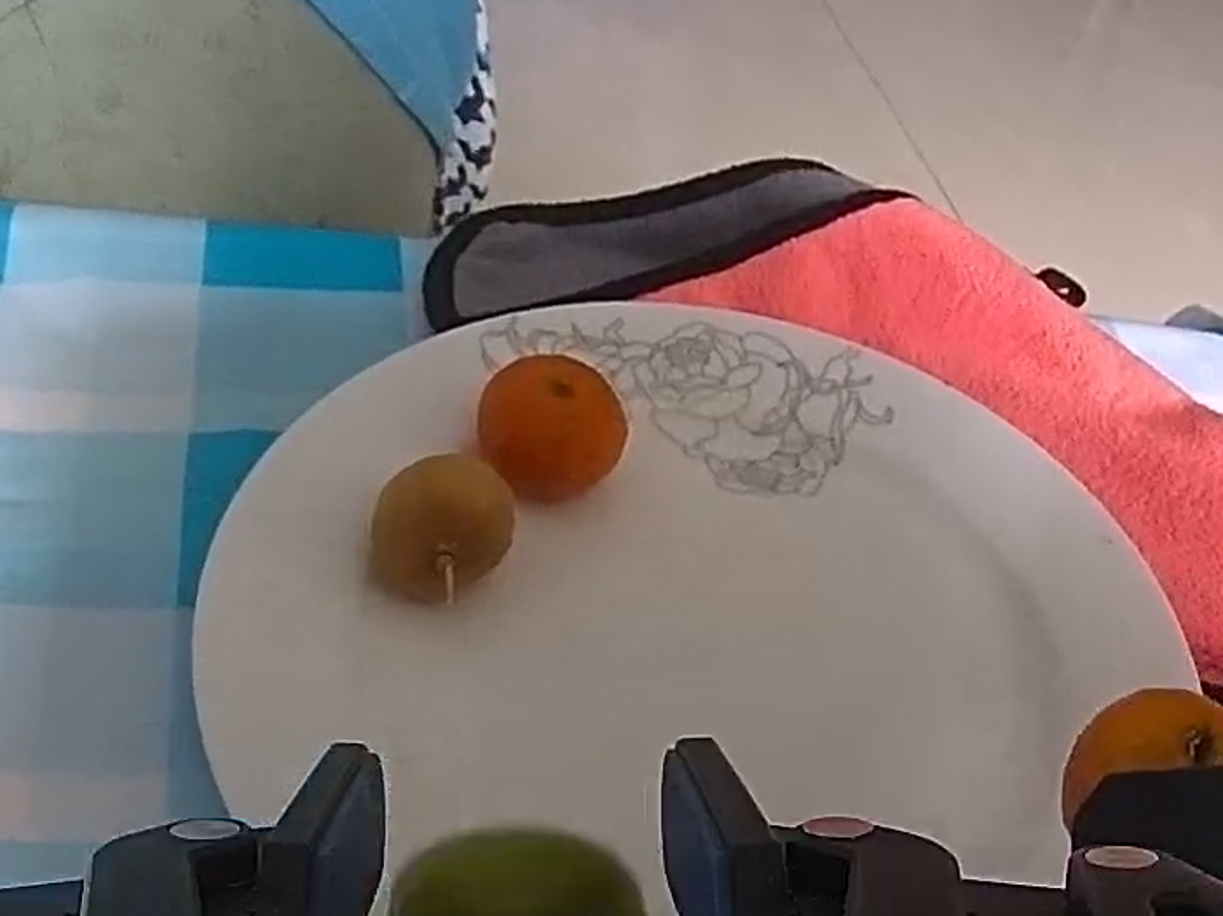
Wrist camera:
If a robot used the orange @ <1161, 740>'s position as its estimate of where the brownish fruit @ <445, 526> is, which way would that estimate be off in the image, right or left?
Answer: right
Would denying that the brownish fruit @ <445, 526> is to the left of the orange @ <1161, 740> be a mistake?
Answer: yes
